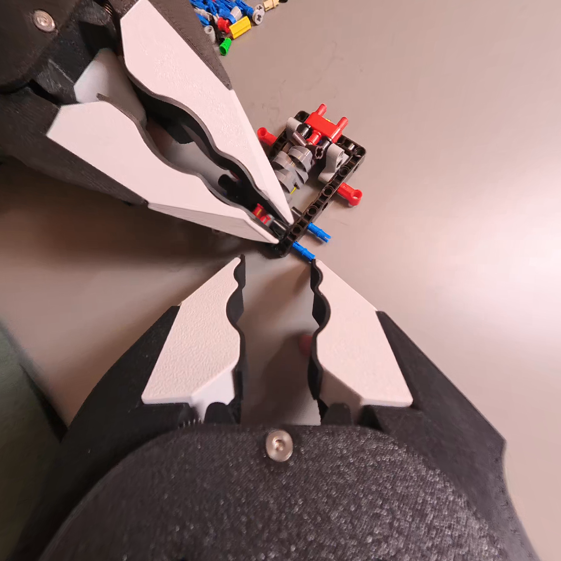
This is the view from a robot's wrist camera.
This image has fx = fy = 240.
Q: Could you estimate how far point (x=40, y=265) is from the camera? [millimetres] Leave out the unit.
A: 188
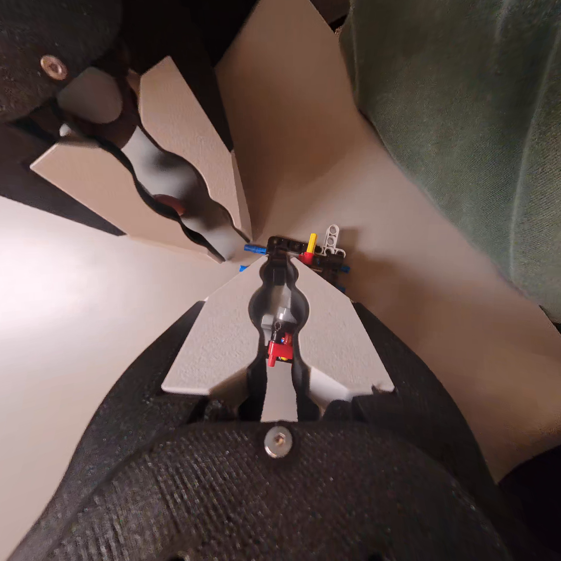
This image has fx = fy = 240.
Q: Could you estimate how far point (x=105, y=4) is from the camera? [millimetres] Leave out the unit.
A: 71
